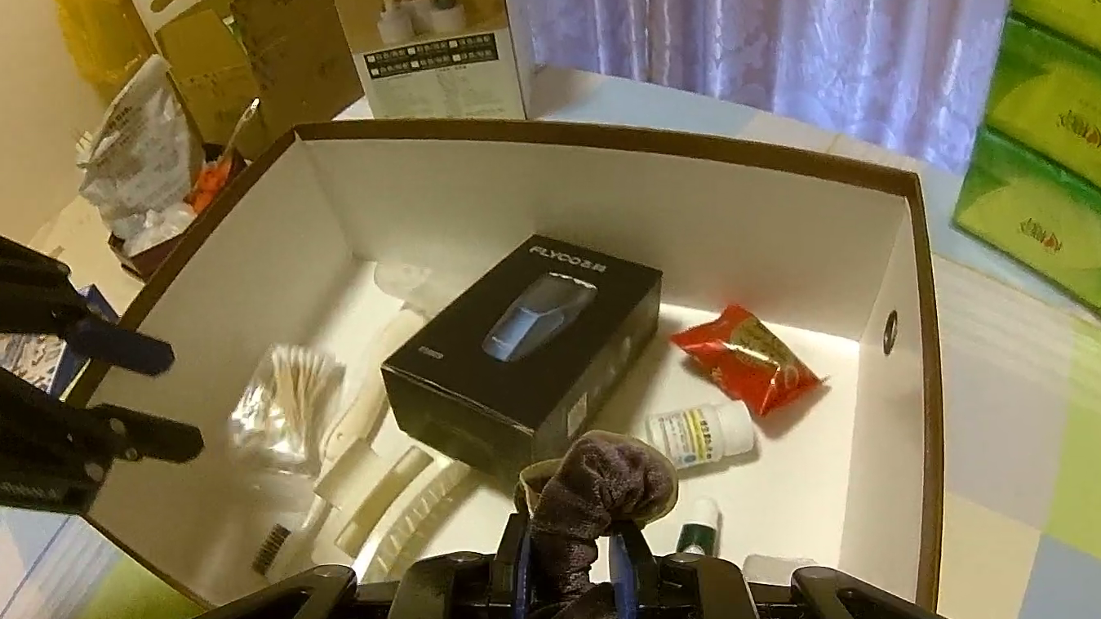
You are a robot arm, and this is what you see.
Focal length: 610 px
[request] Taking the pill bottle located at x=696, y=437 as the fixed target, in which direction, right or left, must the box located at x=511, y=370 travel within the frame?
[reply] Right.
[request] Is the box located at x=511, y=370 too wide to fit in a gripper that opens to 5.4 centimetres? True or false?
[reply] True.
